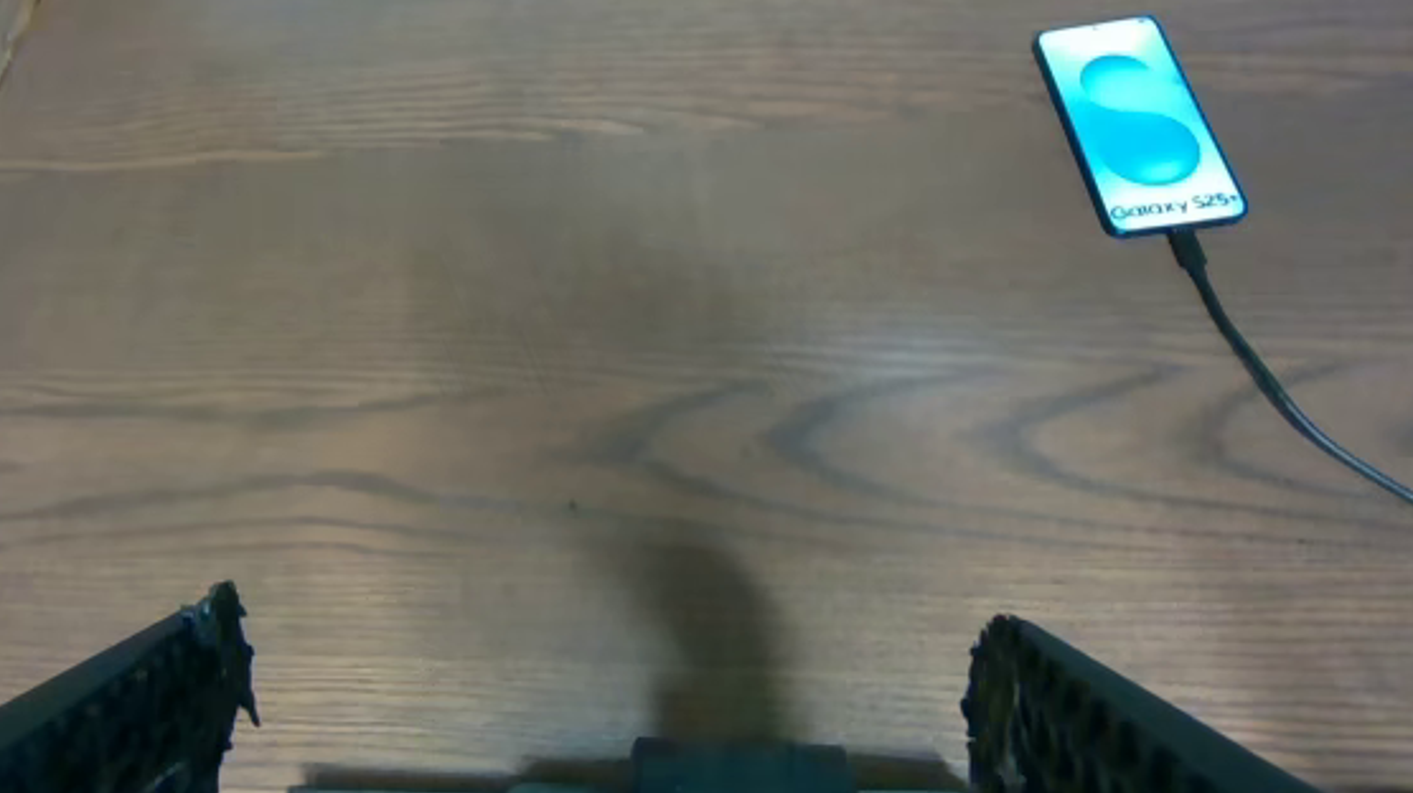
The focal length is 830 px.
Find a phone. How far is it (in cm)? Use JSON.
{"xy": [1157, 174], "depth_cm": 47.5}
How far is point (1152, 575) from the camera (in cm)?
39.2
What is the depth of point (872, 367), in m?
0.46
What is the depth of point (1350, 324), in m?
0.43
